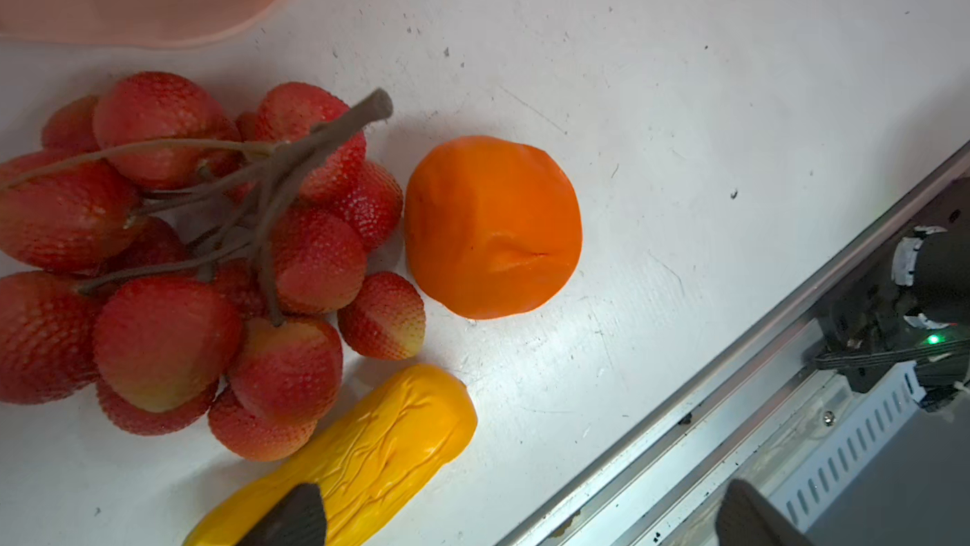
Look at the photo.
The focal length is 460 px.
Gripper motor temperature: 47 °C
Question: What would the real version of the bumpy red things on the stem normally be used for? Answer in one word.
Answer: Eating

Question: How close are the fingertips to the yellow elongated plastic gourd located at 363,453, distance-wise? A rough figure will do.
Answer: 4 inches

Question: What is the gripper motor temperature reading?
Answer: 47 °C

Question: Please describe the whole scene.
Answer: A white surface with small marks on it holds a bunch of red lychee-like fruit on a brown stem, a bright orange object and a wrinkled yellow object. Part of something pink shows at the top left. Metal rails run along the surface's edge at the lower right, with dark equipment and a small green light beyond them.

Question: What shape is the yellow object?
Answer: It is long and roughly cylindrical, with a rounded end.

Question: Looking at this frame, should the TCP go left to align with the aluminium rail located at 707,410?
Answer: no

